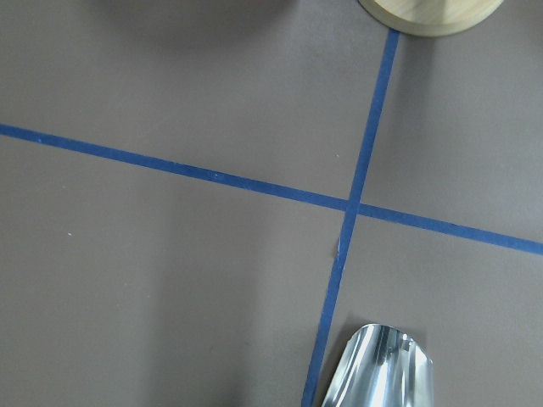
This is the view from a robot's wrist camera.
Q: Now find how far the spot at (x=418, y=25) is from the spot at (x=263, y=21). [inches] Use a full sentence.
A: A string stretched from the spot at (x=263, y=21) to the spot at (x=418, y=25) would measure 5.3 inches.
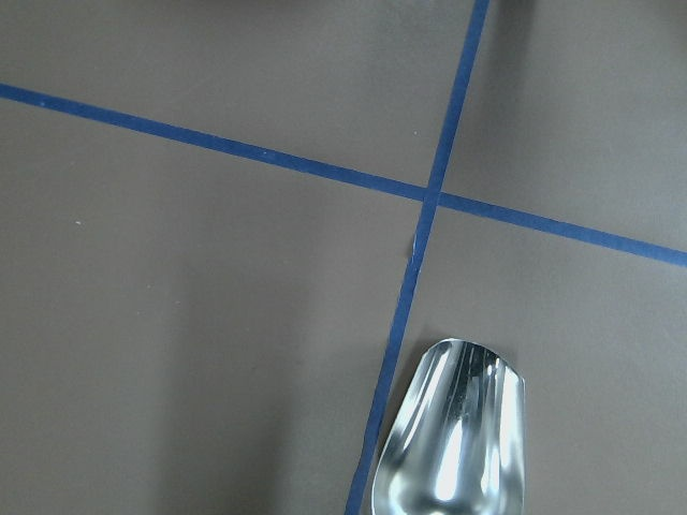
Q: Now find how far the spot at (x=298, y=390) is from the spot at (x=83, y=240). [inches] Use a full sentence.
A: A string stretched from the spot at (x=83, y=240) to the spot at (x=298, y=390) would measure 7.4 inches.
